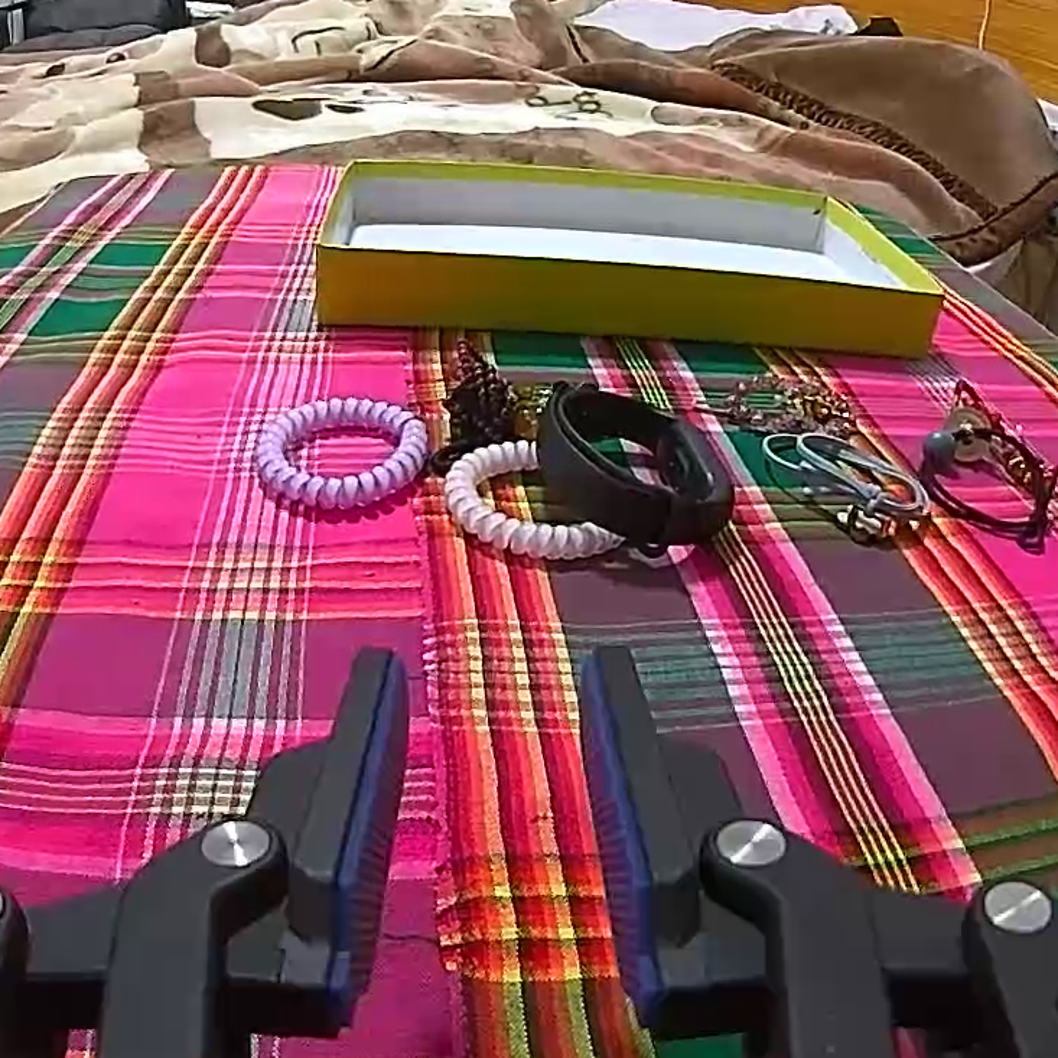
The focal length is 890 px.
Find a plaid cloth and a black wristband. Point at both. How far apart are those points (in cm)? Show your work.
Plaid cloth: pixel (9, 624), depth ≈ 19.7 cm
Black wristband: pixel (692, 507), depth ≈ 23.9 cm
Offset across the image ≈ 18.0 cm
Depth offset = 23.9 − 19.7 = 4.2 cm
Straight-line distance = √(offset across the image² + depth offset²) = √(18.0² + 4.2²) = 18.5 cm
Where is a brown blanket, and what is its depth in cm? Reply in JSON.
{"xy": [947, 123], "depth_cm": 95.1}
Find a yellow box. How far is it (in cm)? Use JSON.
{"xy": [498, 227], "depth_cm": 47.9}
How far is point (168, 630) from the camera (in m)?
0.20
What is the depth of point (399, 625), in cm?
21.4
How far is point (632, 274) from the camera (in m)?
0.35
